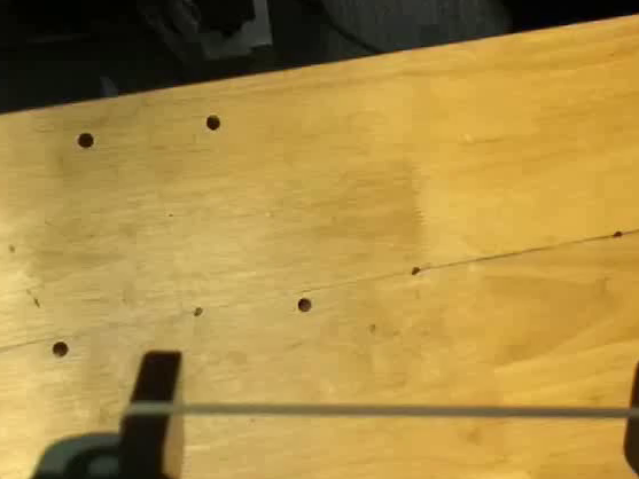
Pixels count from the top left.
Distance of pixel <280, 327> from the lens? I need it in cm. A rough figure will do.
It's roughly 55 cm from the lens.
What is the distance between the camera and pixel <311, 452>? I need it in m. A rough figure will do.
Close to 0.56 m.
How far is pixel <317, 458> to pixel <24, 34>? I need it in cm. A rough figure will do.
94 cm
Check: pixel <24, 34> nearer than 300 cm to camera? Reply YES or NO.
YES
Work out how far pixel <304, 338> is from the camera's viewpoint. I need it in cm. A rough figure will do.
Pixel <304, 338> sits about 55 cm away.
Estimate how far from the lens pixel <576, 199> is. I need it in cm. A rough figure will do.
Estimated at 58 cm.
